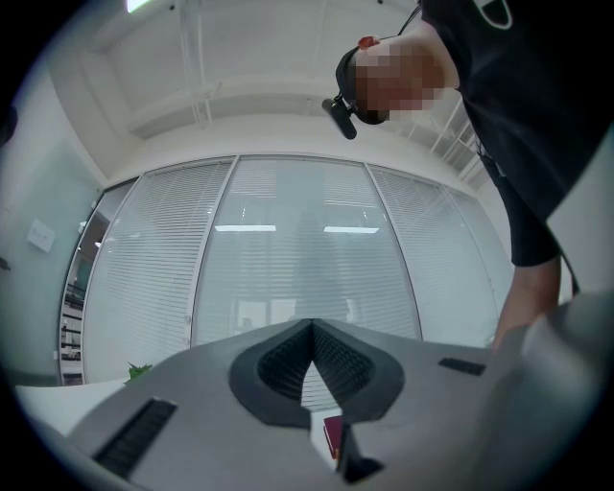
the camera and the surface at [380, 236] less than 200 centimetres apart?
Yes
